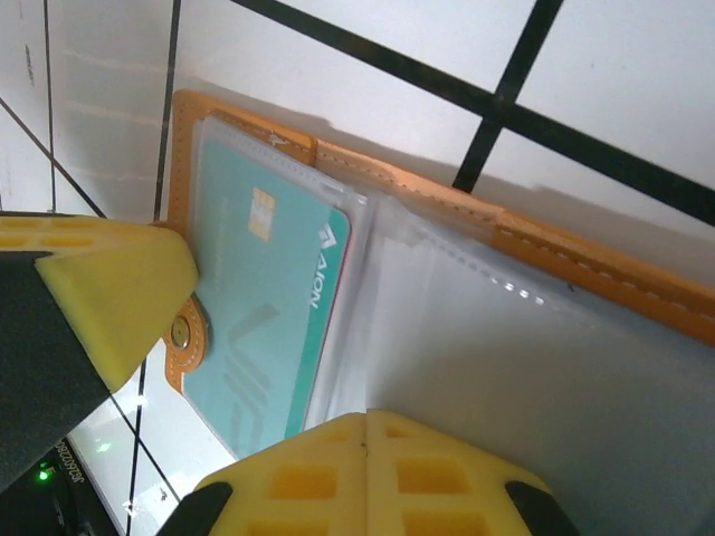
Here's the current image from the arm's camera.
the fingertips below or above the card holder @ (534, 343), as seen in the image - below
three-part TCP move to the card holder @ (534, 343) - 2.4cm to the right, 3.4cm up, 1.4cm back
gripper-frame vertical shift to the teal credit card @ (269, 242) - 3.3cm up
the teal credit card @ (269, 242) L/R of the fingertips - left
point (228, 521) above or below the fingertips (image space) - below
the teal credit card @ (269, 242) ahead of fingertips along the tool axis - 2.7cm
